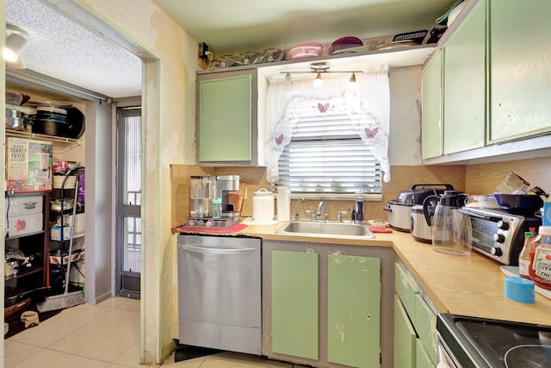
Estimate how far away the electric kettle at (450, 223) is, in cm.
135.0
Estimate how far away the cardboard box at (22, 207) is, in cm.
245.9
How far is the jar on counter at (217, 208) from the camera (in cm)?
209.2
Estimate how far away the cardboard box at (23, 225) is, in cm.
245.7
